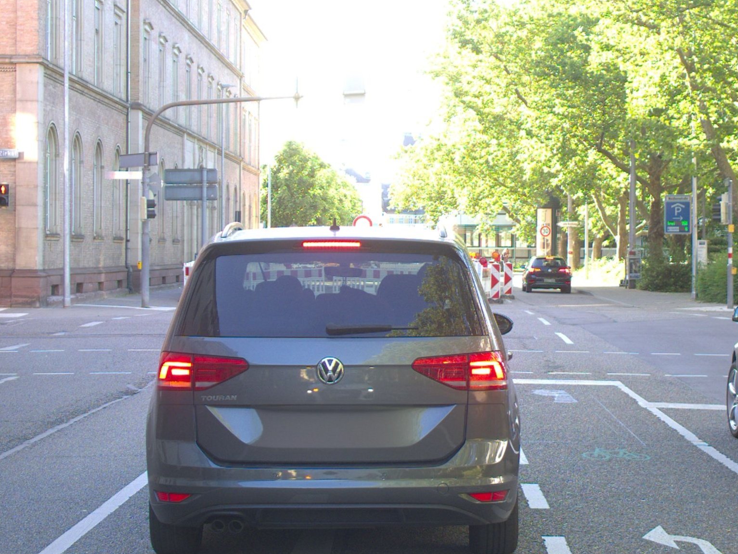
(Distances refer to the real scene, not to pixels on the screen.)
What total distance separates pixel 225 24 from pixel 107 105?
25.5 metres

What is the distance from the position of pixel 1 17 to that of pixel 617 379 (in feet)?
82.7

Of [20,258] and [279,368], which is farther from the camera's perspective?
[20,258]

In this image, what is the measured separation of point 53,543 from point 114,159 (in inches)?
1599

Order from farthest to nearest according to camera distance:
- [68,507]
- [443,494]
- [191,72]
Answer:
[191,72] → [68,507] → [443,494]

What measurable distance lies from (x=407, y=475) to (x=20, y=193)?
33565 mm

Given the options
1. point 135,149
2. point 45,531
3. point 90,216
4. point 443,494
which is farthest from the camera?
point 135,149

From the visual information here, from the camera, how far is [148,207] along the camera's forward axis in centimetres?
5240

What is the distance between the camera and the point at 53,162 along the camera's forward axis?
3996cm

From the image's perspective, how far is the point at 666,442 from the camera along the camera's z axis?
1310 centimetres

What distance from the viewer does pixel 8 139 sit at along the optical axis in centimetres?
3988

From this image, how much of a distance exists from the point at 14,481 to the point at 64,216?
105 feet

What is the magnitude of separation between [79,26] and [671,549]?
121 feet

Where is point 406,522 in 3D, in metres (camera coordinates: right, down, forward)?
(0.16, 1.08, 7.30)

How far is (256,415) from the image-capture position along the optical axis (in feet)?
23.9

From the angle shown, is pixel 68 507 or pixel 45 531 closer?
pixel 45 531

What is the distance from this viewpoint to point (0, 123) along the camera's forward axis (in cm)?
4004

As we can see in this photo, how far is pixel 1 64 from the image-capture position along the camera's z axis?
40.0 meters

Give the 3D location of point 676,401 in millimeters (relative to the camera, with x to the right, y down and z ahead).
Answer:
(3126, 1257, 16738)

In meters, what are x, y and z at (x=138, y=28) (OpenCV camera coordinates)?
(-7.18, -7.69, 51.52)

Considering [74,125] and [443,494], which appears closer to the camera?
[443,494]

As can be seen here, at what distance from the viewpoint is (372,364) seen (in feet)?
23.9

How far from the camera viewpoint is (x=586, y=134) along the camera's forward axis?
63451 millimetres
